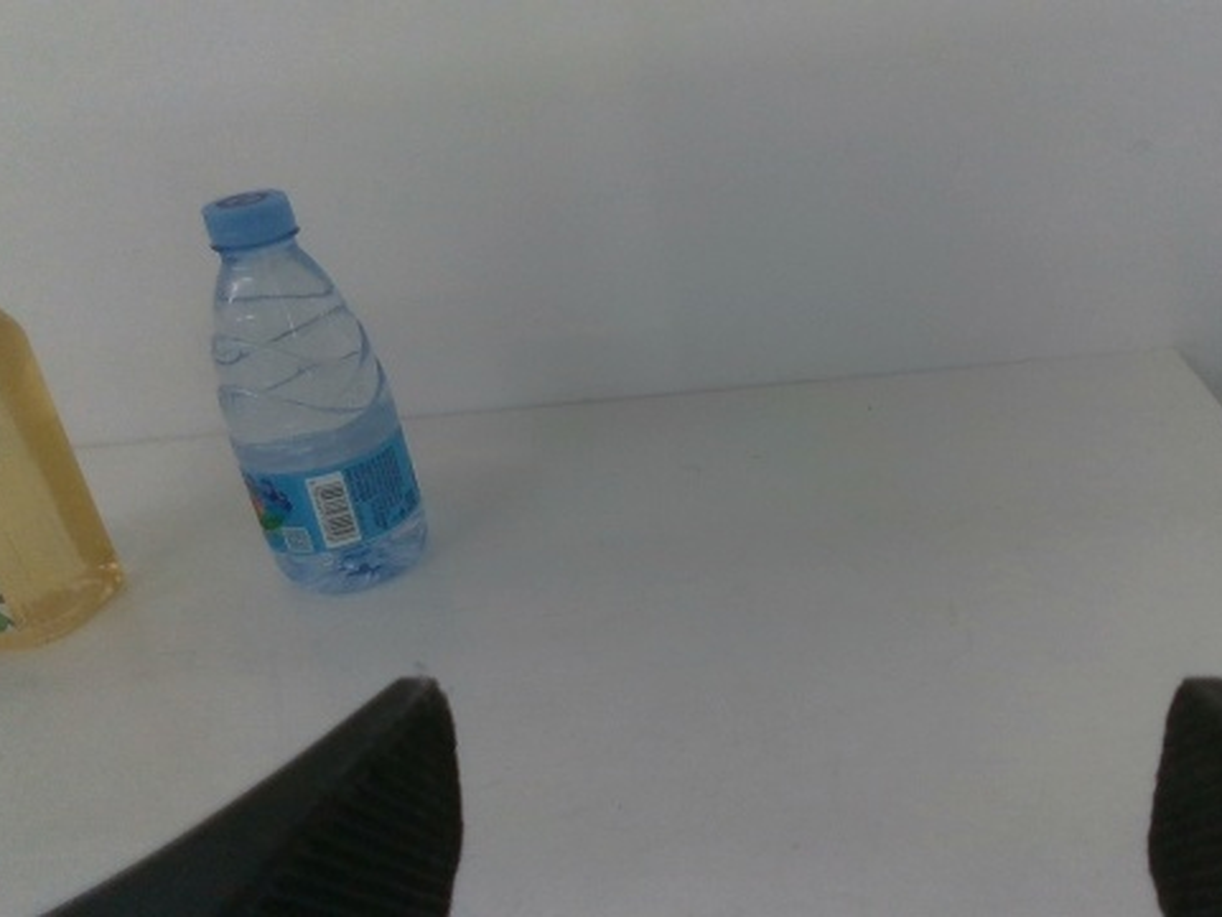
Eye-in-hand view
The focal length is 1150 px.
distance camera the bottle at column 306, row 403 Approximately 46.1 centimetres
